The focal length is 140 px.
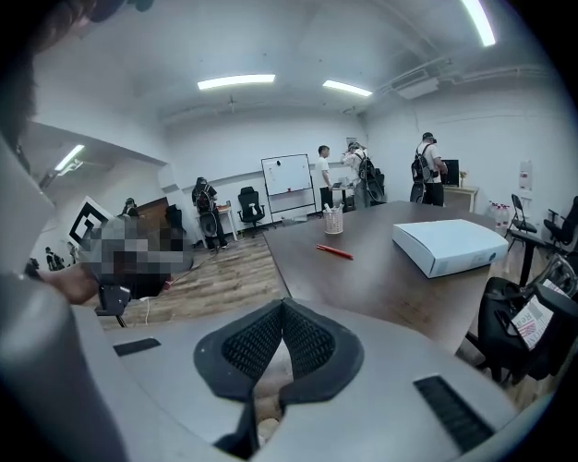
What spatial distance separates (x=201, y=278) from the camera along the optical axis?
1789mm

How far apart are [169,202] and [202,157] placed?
1398mm

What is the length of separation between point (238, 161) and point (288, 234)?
10.677 feet

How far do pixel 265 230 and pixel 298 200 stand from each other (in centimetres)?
120.9

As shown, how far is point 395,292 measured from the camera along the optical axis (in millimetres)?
246

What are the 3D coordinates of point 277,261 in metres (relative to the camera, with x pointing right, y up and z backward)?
(-0.039, -0.103, -0.470)

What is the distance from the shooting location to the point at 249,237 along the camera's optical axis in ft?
10.753

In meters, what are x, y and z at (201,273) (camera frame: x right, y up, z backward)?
(-1.356, -0.674, -1.912)

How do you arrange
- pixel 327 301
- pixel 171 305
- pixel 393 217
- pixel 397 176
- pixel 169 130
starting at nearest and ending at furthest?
1. pixel 327 301
2. pixel 393 217
3. pixel 171 305
4. pixel 169 130
5. pixel 397 176

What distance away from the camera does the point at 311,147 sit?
11.667 ft

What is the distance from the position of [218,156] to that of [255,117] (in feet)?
4.604

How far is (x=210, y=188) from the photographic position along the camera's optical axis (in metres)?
2.528

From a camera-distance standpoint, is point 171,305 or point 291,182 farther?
point 291,182

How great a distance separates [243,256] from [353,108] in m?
5.062

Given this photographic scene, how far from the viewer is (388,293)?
0.250 meters

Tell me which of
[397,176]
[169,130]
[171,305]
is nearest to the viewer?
[171,305]

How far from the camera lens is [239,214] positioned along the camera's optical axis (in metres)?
3.231

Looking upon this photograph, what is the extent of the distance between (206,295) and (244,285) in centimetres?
48.2

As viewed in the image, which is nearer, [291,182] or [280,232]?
[280,232]

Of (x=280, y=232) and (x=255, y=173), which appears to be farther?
(x=255, y=173)

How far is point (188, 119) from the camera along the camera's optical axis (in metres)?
2.439

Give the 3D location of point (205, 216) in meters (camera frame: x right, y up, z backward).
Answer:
(-1.675, 0.288, -2.542)

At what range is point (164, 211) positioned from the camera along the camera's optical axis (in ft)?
9.047
